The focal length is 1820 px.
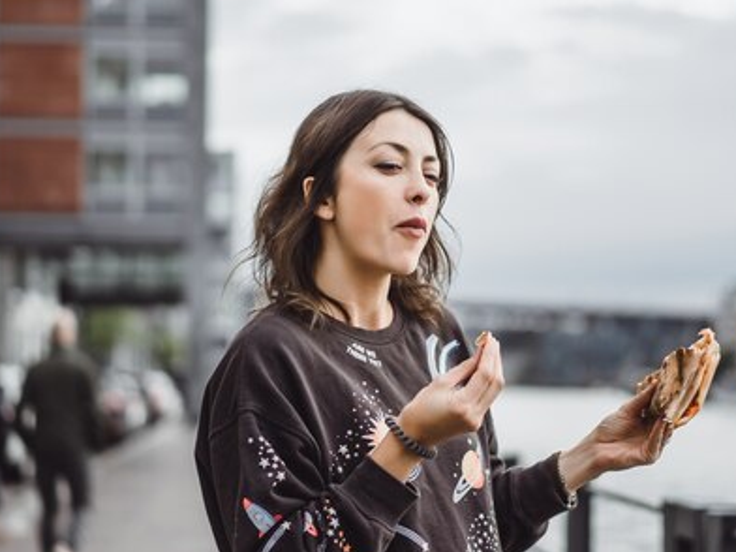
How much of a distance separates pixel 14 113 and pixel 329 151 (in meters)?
48.2

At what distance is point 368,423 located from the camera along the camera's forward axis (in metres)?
2.43

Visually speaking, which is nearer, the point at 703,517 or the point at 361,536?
the point at 361,536

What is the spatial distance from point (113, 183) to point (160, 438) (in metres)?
7.96

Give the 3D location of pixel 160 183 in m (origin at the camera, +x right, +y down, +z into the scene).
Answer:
(-5.65, -2.53, 49.55)

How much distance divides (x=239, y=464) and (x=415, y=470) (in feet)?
0.76

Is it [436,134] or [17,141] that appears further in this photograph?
[17,141]

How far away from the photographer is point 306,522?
228 cm

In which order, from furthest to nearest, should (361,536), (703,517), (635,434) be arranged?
(703,517), (635,434), (361,536)

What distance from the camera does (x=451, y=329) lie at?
2767 millimetres

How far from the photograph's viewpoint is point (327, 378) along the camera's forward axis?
2.43 m

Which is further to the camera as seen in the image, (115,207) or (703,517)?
(115,207)

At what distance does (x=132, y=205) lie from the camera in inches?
1956

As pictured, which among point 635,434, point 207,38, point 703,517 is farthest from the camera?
point 207,38

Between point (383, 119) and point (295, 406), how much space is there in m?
0.44

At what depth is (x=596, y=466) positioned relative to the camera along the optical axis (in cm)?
270

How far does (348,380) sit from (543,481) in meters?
0.47

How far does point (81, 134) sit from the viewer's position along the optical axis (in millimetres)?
49659

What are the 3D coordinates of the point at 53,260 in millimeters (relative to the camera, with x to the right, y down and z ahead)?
(-12954, -656, 74996)

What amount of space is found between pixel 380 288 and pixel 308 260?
113mm

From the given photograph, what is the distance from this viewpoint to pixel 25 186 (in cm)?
4938

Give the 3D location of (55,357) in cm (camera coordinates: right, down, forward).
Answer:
(-203, 53, 1179)

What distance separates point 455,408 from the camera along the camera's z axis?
2.21 m
